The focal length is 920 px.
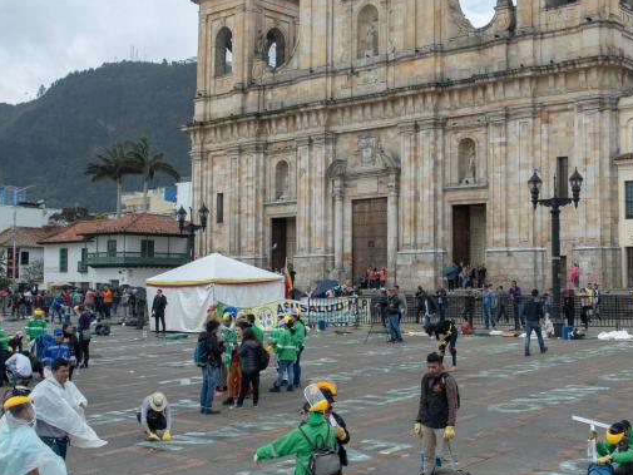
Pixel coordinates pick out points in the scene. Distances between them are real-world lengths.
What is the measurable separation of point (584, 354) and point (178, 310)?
15.2m

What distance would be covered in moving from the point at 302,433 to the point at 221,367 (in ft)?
28.4

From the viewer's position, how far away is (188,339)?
32.0 metres

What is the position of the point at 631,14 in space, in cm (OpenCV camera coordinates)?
(1459, -1036, 4159)

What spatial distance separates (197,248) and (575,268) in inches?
1014

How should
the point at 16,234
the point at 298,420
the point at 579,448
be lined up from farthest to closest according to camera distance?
the point at 16,234
the point at 298,420
the point at 579,448

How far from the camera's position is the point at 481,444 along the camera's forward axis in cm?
1240

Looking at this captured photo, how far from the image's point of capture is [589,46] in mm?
39575

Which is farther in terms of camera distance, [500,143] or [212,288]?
[500,143]

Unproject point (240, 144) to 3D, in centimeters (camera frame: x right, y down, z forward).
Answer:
(-442, -544, 5443)

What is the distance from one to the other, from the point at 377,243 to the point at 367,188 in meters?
2.90

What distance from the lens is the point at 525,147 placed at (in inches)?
1635

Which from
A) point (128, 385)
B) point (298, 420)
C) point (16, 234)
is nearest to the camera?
point (298, 420)

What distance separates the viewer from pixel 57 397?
9646mm

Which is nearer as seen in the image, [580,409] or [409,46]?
[580,409]

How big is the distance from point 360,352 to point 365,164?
23.5 meters

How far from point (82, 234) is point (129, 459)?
2165 inches

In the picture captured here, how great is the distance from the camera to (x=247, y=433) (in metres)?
14.0

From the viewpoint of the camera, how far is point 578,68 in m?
39.6

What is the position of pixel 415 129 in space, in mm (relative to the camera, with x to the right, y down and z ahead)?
(4942, -5368, 45517)

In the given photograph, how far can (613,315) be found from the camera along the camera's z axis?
32.8 meters

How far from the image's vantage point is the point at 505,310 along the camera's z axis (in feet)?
120
